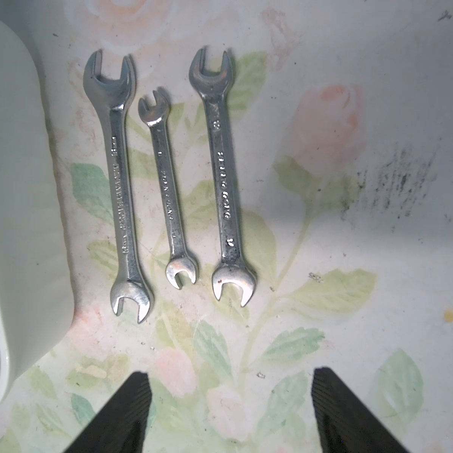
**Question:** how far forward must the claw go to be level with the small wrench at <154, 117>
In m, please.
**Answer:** Along the tool axis, the small wrench at <154, 117> sits beyond the tool tip by 0.117 m.

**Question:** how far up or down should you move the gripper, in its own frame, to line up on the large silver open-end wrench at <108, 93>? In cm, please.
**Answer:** In the gripper's own frame, the vertical correction needed to align with the large silver open-end wrench at <108, 93> is 8.9 cm up.

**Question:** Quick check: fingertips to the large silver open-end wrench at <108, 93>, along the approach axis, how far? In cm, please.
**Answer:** The axial distance from the jaws to the large silver open-end wrench at <108, 93> is 12.8 cm.

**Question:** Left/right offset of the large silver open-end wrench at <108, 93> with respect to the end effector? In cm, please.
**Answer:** Compared with the fingertips, the large silver open-end wrench at <108, 93> sits off to the side by 7.7 cm to the left.

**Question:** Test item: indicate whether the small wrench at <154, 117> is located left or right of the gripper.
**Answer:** For alignment with the small wrench at <154, 117>, the direction of travel is left.

